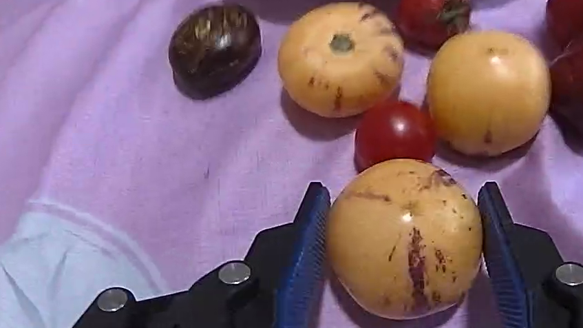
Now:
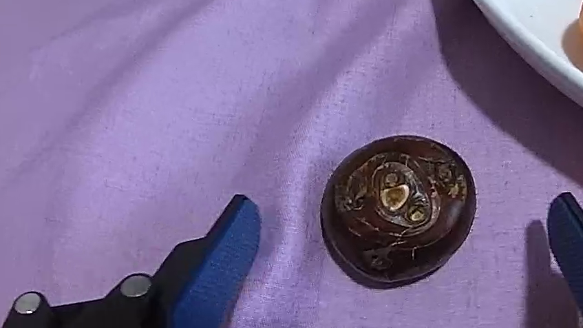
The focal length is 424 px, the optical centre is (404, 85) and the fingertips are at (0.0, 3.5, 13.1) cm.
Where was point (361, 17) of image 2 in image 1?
out of view
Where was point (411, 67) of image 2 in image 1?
out of view
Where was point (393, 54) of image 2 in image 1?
out of view
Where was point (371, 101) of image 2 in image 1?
[158, 18]
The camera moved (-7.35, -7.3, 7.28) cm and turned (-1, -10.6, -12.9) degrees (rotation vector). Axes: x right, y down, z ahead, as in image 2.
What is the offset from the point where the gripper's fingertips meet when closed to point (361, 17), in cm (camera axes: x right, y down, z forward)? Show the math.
Same point in image 1: out of view, so can't triangulate
Depth by eye ≈ 17.8 cm
Right of the camera = (x - centre x) · depth / focal length = (361 - 404) · 17.8 / 424 = -1.8 cm
Down from the camera = (y - centre y) · depth / focal length = (17 - 85) · 17.8 / 424 = -2.9 cm
From the fingertips = (right, down, depth) - fingertips = (-1.8, -2.9, 17.8) - (0.0, 3.5, 13.1) = (-1.8, -6.4, 4.7) cm
If I closed now, would that point be between the fingertips? no
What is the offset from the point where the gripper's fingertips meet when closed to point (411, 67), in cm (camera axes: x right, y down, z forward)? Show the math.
Same point in image 1: out of view, so can't triangulate
Depth by eye ≈ 16.1 cm
Right of the camera = (x - centre x) · depth / focal length = (411 - 404) · 16.1 / 424 = 0.3 cm
Down from the camera = (y - centre y) · depth / focal length = (67 - 85) · 16.1 / 424 = -0.7 cm
From the fingertips = (right, down, depth) - fingertips = (0.3, -0.7, 16.1) - (0.0, 3.5, 13.1) = (0.3, -4.2, 3.0) cm
If I closed now, would that point be between the fingertips? no
